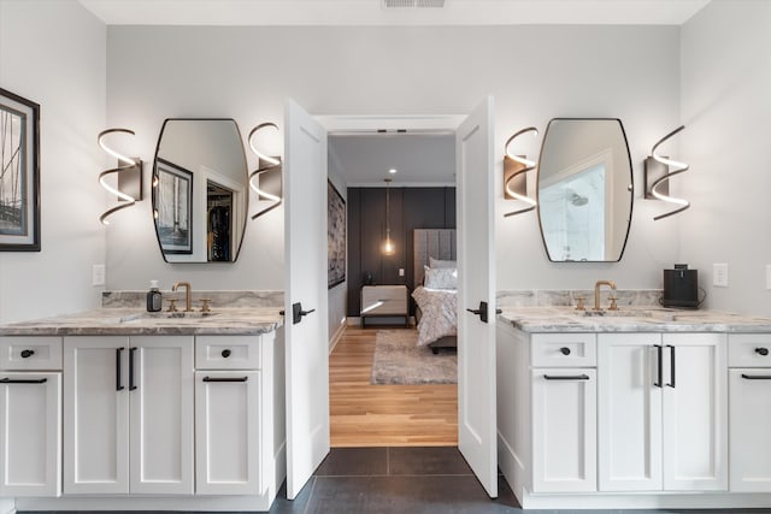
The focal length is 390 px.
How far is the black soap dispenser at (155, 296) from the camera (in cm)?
241.5
